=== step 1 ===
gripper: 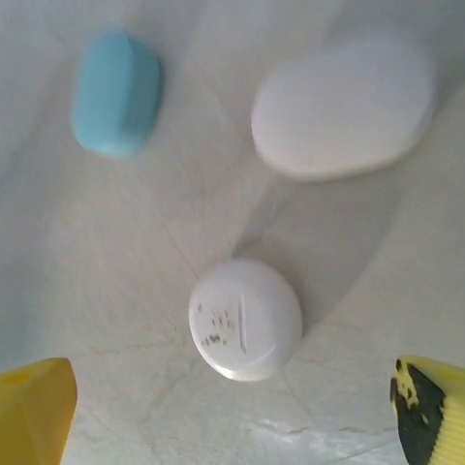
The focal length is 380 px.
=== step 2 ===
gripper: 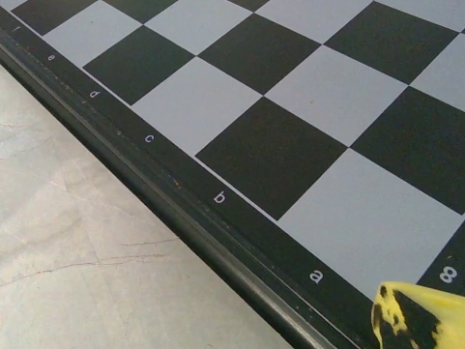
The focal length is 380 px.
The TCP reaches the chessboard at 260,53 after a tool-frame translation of 3.5 centimeters to the right, 4.0 centimeters up and 10.7 centimeters forward.
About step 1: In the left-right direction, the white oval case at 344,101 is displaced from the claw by 3.5 centimeters to the right.
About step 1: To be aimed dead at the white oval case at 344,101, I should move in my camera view up.
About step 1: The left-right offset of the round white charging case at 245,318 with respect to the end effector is 0.6 centimeters to the right.
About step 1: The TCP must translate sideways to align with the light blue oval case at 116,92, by 5.3 centimeters to the left.
